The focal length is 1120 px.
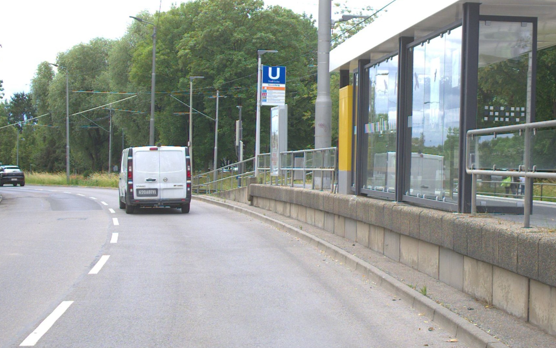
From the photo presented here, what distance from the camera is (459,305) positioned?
11033mm

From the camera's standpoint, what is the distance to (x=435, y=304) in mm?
11207

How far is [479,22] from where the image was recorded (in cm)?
1208

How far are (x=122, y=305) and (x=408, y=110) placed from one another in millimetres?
5665

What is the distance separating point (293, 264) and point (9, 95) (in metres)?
32.8

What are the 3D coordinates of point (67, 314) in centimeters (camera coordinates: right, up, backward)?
(-213, -141, -1129)

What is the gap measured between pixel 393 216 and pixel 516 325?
21.0 ft

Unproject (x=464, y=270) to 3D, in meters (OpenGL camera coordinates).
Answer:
(2.00, -1.02, -11.97)

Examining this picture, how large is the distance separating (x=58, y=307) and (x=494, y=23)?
5630mm

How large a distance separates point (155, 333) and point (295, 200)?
17.5 metres

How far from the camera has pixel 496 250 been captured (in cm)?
1023

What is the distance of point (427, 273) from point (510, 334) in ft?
16.0

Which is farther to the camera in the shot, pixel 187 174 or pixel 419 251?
pixel 187 174

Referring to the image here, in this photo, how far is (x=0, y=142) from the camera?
157ft

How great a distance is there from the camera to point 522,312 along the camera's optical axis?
9.70 m

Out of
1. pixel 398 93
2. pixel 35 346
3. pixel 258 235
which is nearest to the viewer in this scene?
pixel 35 346

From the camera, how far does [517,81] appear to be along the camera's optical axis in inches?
2031

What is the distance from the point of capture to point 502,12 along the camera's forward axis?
12.5 metres

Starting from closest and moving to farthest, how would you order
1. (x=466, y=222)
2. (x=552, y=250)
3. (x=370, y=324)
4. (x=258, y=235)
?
(x=552, y=250) < (x=370, y=324) < (x=466, y=222) < (x=258, y=235)

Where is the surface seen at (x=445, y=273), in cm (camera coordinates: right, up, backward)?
(194, -115, -1293)

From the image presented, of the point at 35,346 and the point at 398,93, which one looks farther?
the point at 398,93

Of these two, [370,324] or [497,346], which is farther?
[370,324]

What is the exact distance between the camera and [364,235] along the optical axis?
1893 centimetres
